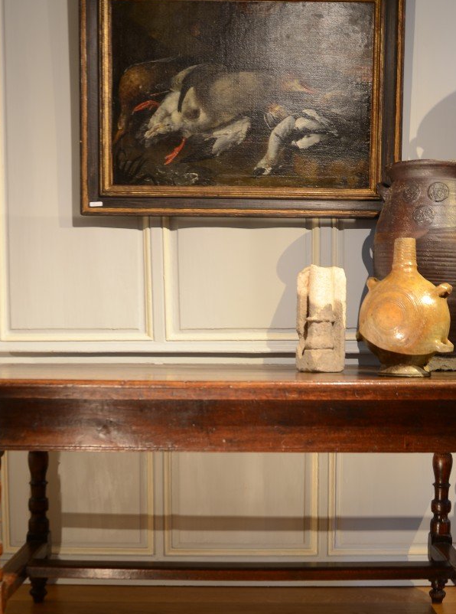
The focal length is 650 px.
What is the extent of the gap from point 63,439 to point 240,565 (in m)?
1.11

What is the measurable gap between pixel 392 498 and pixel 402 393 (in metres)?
1.12

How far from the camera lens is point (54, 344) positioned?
306cm

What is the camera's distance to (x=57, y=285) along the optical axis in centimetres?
308

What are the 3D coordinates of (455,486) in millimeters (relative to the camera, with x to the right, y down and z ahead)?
(1090, 859, 3045)

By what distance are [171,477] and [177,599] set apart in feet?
1.78

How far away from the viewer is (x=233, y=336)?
120 inches

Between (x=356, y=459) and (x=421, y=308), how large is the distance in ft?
3.50

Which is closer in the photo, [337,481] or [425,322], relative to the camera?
[425,322]

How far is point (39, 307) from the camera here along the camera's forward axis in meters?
3.08

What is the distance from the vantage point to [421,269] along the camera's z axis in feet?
8.54

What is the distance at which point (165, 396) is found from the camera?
2.18m

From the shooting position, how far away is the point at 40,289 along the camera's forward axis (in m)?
3.08

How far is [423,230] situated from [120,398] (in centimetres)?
136

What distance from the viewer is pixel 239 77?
3.00 metres

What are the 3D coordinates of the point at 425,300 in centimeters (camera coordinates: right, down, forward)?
(70, -2, 228)

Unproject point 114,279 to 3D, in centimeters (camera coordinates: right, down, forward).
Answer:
(-53, -12, 308)

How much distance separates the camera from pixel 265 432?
225 cm

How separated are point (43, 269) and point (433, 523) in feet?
7.01

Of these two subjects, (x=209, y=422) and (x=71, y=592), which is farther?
(x=71, y=592)
